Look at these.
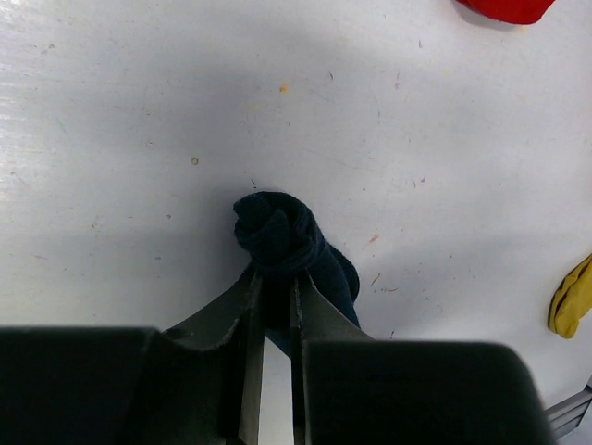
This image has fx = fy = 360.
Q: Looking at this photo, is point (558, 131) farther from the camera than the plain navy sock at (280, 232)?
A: yes
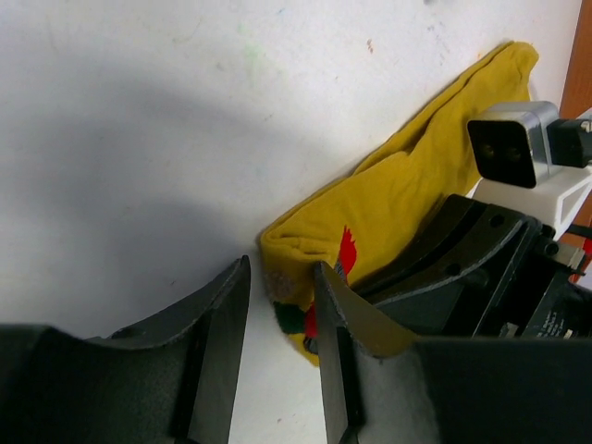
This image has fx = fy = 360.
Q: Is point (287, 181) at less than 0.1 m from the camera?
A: no
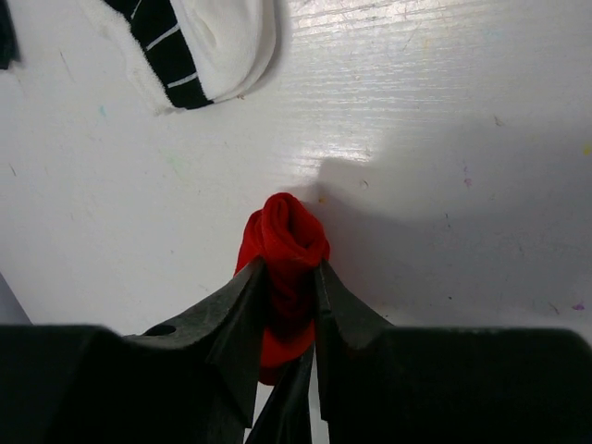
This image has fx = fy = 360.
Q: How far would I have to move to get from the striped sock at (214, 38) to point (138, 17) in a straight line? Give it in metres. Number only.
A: 0.044
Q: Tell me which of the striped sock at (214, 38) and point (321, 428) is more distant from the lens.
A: point (321, 428)
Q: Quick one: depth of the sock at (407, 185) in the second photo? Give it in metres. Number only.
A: 0.196
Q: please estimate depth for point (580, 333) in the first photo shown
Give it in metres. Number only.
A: 0.421
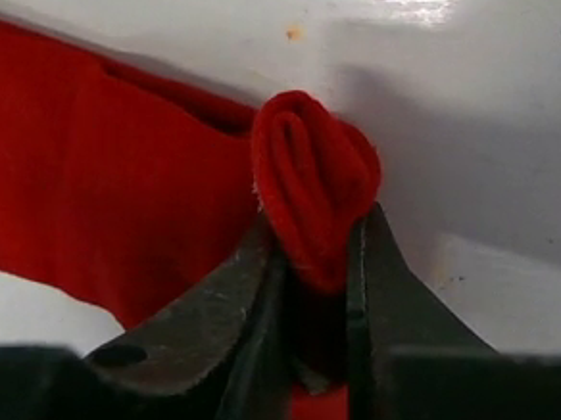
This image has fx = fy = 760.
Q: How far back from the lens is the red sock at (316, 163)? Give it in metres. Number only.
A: 0.134
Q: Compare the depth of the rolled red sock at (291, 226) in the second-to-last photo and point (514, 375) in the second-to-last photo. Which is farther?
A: rolled red sock at (291, 226) in the second-to-last photo
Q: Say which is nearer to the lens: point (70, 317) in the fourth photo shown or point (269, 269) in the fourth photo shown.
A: point (269, 269) in the fourth photo shown
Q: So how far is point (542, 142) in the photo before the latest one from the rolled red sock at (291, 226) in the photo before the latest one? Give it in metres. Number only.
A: 0.088
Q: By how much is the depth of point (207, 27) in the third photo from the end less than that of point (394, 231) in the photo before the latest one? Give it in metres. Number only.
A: 0.029
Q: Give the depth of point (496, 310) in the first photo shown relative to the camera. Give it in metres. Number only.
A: 0.293
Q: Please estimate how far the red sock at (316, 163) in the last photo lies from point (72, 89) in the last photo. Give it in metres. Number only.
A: 0.068
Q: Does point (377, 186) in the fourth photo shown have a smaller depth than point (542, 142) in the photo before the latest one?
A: no
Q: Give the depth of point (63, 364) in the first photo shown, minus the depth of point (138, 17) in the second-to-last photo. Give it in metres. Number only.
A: -0.115
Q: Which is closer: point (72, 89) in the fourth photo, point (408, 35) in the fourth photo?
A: point (408, 35) in the fourth photo
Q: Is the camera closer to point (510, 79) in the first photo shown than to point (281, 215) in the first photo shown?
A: no
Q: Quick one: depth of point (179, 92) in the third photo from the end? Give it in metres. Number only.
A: 0.113
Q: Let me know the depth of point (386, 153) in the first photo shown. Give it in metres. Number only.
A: 0.176
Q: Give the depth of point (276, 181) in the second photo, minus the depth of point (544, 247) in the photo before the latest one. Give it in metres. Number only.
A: 0.035
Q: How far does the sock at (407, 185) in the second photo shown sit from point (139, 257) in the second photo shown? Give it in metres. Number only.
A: 0.139
